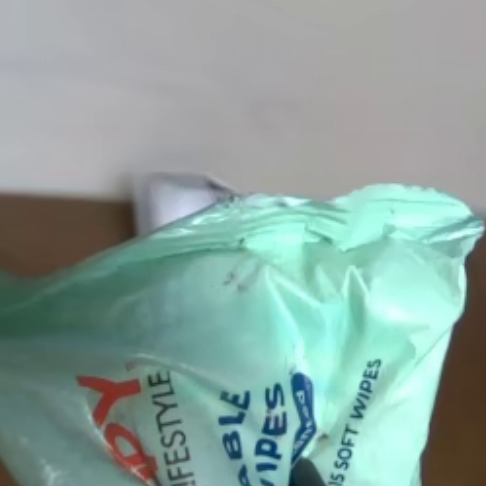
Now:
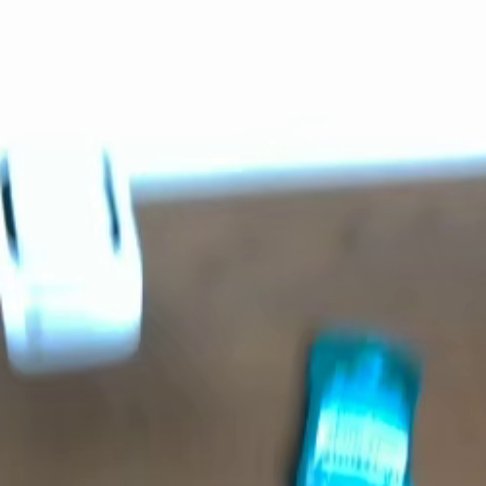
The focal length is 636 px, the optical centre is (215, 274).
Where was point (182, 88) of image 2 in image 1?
[255, 129]
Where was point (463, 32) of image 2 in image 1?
[455, 110]
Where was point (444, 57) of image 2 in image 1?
[439, 126]
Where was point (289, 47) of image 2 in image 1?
[337, 109]
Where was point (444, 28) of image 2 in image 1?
[443, 107]
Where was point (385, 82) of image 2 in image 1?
[395, 139]
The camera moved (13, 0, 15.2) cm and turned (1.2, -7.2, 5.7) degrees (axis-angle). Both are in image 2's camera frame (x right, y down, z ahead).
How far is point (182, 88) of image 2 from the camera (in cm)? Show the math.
In image 1: (255, 129)
Lens distortion: small
Corrected for the turn = (255, 129) rotated by (-1.2, 7.2, -5.7) degrees = (322, 134)
Shift in x = 322 - 182 = 140 px
Pixels from centre = 322 - 215 = 107 px
Depth = (focal length * move right - pixels from centre * move ahead) / shift = (636 * 13 - 107 * 15.2) / 140 = (8268 - 1626.4) / 140 = 6641.6 / 140 = 47.4 cm
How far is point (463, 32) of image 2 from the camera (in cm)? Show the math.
In image 1: (455, 110)
Lens distortion: small
Corrected for the turn = (455, 110) rotated by (-1.2, 7.2, -5.7) degrees = (531, 87)
Shift in x = 531 - 463 = 68 px
Pixels from centre = 531 - 215 = 316 px
Depth = (focal length * move right - pixels from centre * move ahead) / shift = (636 * 13 - 316 * 15.2) / 68 = (8268 - 4803.2) / 68 = 3464.8 / 68 = 51.0 cm
